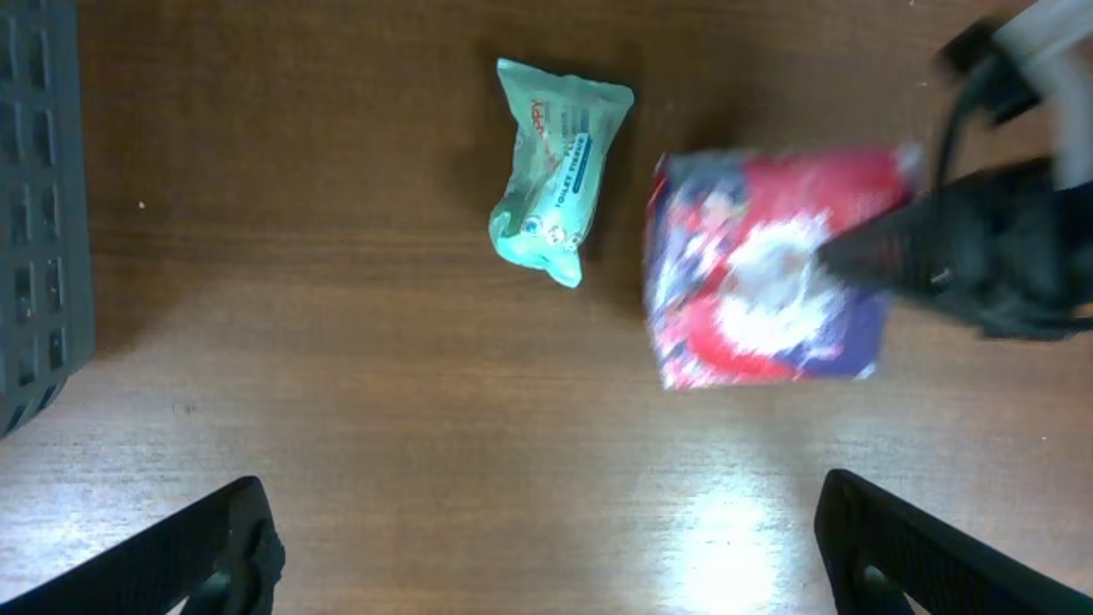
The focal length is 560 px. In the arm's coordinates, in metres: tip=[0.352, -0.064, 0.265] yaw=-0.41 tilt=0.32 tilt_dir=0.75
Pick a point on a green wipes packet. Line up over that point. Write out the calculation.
Green wipes packet: pixel (571, 110)
Where the gripper would land: (490, 293)
Error right in the image ≈ 0.045 m
Error up in the image ≈ 0.110 m
Image right, in the arm's axes = (cos(yaw), sin(yaw)) = (cos(-0.41), sin(-0.41)) = (0.917, -0.399)
Image up, in the arm's axes = (-sin(yaw), cos(yaw)) = (0.399, 0.917)
Move = error right × image right + error up × image up = 0.045 × (0.917, -0.399) + 0.110 × (0.399, 0.917) = (0.085, 0.083) m
Target = tip + move = (0.352, -0.064) + (0.085, 0.083) = (0.437, 0.019) m
Length of the move = √(0.085² + 0.083²) = 0.119 m
Lined up before moving (within 0.02 m)? 0.119 ≥ 0.02, so no
